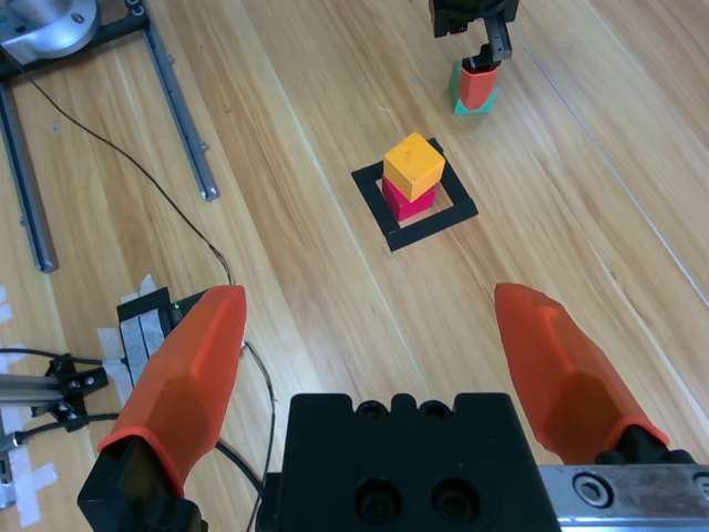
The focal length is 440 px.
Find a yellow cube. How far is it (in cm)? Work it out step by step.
Location: (414, 165)
Edges: (395, 146), (432, 186)
Apparent span = √((432 - 395)² + (186 - 146)²) = 54 px
Physical span ≈ 5.1 cm
Depth = focal length · physical span / apparent span = 440 · 5.1 / 54 = 41.6 cm
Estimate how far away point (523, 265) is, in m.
0.440
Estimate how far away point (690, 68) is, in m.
0.494
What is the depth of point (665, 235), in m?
0.441
